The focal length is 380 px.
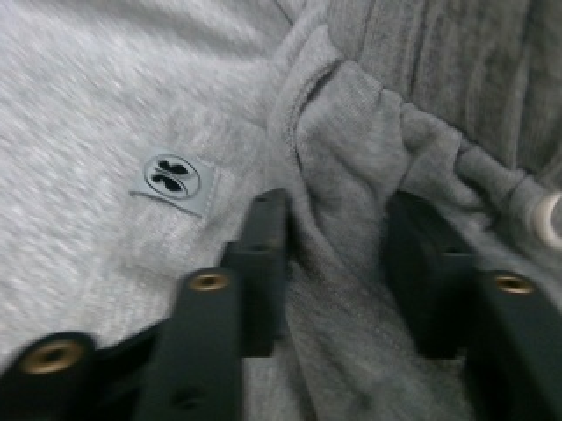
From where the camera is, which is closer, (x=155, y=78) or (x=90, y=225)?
(x=90, y=225)

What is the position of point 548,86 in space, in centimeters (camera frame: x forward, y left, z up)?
(7.3, -5.4, 2.5)

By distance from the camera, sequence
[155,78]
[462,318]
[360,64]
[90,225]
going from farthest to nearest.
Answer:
[155,78] > [90,225] > [360,64] > [462,318]

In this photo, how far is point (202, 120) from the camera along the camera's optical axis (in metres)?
0.145

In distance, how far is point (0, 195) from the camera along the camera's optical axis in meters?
0.127

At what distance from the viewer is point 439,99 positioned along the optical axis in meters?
0.087

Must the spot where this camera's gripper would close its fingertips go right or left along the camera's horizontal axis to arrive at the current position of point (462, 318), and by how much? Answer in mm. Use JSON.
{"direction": "right", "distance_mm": 19}

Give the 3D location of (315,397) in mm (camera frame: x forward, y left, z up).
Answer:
(91, -8, -45)

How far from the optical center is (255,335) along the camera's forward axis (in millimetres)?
74

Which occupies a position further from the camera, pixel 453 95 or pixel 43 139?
pixel 43 139

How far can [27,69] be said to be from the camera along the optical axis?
0.147 meters

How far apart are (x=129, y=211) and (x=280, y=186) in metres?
0.052

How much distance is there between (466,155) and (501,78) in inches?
0.71

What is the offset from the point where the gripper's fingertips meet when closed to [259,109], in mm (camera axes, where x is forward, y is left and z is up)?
(36, 25, 45)

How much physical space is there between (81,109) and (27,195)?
3.6 centimetres

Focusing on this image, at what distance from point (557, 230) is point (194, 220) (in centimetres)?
10.1

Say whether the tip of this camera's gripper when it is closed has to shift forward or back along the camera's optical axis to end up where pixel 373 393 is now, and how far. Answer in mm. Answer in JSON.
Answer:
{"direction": "back", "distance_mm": 21}

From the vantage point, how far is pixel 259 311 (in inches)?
2.88

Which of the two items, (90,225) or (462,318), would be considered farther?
(90,225)

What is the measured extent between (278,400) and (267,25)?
0.478 feet

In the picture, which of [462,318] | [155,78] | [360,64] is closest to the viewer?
[462,318]

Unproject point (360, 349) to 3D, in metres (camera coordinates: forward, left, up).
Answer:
(0.094, -0.020, -0.035)

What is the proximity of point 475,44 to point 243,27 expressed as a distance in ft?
0.363

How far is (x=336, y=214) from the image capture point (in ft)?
0.343

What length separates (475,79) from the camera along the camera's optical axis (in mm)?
81

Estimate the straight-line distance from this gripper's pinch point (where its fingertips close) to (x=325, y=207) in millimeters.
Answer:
9

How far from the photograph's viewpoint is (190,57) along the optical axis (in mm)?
156
